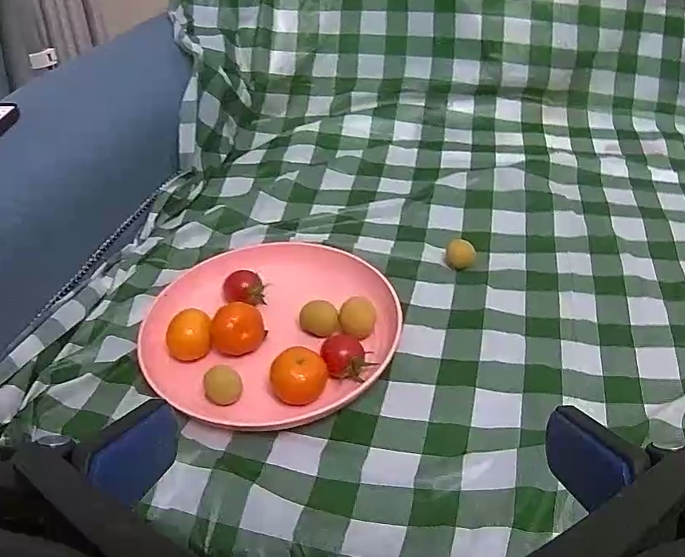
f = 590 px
- the spot at pixel column 70, row 514 vs the spot at pixel column 104, row 215 farther: The spot at pixel column 104, row 215.
- the spot at pixel column 345, row 101 vs the spot at pixel column 510, row 340 farther: The spot at pixel column 345, row 101.
- the spot at pixel column 499, row 221 vs the spot at pixel column 300, row 141 farther: The spot at pixel column 300, row 141.
- the spot at pixel column 16, row 43 distance from viewpoint: 0.86 m.
- the spot at pixel column 16, row 43 → the spot at pixel column 345, row 101 length: 0.61 m.
- direct distance the spot at pixel column 499, row 221–the spot at pixel column 510, row 340: 0.17 m.
